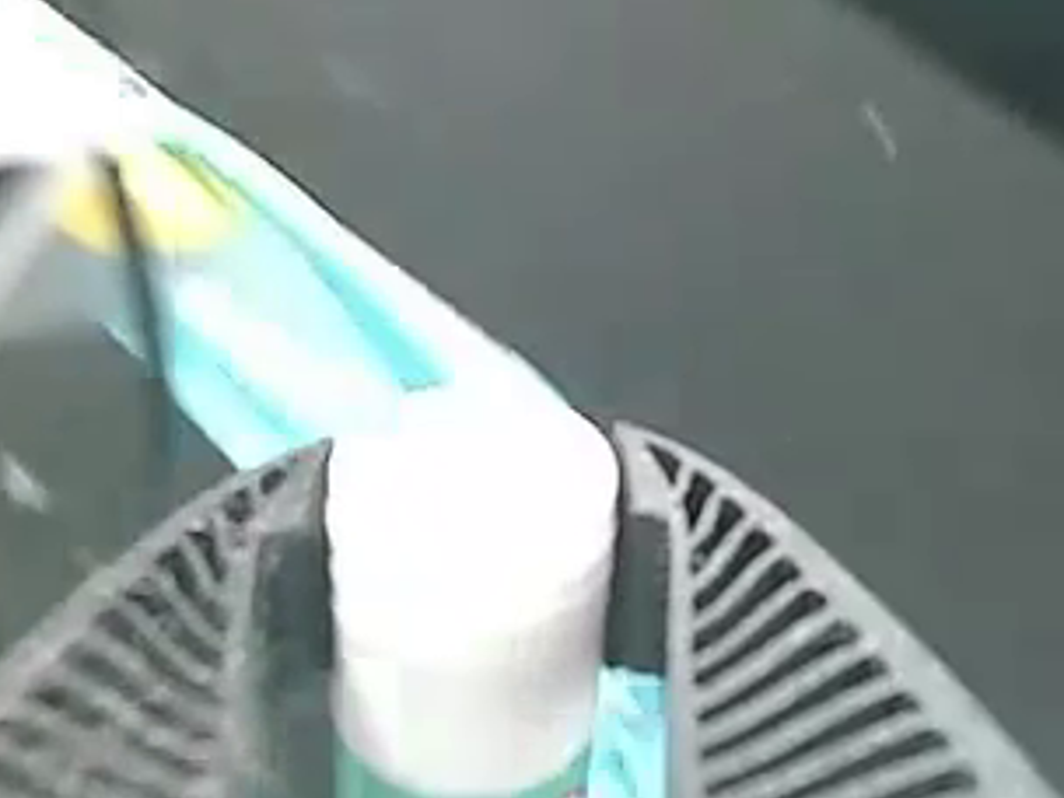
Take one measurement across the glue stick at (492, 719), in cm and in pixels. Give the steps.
True size ≈ 1.9 cm
Endpoints: (337, 719), (593, 719)
Size in the image = 593 − 337 = 256 px
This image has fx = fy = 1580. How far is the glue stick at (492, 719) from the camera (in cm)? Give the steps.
Depth = focal length × true size / size in the image = 1580 × 1.9 / 256 = 11.7 cm
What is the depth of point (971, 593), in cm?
40.0
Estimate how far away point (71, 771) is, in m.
0.088
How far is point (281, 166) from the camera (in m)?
0.480
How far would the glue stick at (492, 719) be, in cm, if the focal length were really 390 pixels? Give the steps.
Depth = focal length × true size / size in the image = 390 × 1.9 / 256 = 2.9 cm
